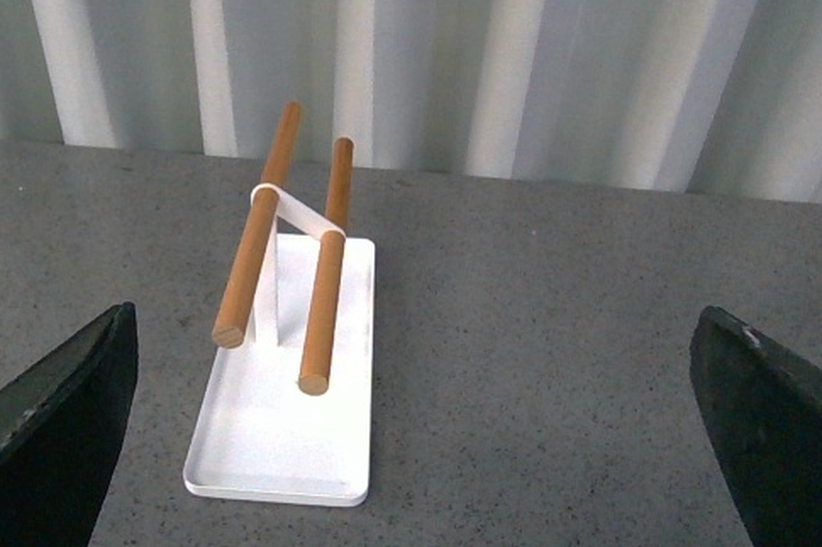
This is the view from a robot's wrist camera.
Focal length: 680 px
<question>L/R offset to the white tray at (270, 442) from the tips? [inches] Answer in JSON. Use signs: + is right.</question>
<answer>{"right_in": -2.2}</answer>
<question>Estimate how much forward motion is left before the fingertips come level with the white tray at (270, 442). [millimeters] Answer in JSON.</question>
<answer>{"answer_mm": 205}</answer>
